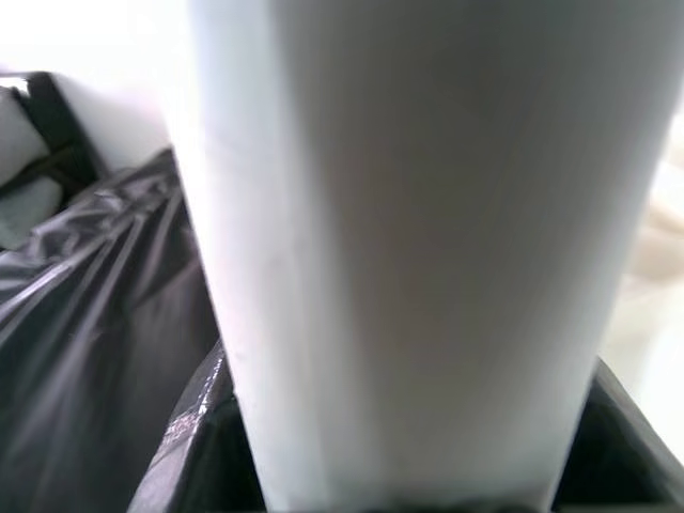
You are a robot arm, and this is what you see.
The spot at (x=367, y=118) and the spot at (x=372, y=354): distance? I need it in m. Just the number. 0.027
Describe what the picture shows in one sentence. A large, smooth, pale grey-white object that narrows toward the bottom fills the middle of the view, with shiny, wrinkled black material on the left and a bright, blurry background.
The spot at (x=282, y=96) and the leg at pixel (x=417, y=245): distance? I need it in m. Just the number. 0.020
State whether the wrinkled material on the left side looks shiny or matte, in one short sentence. The wrinkled material on the left looks shiny.
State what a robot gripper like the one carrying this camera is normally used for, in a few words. Grasping and holding objects
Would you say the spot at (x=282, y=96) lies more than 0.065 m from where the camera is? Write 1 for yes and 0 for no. 0
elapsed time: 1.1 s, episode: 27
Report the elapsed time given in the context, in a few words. 1.1 s
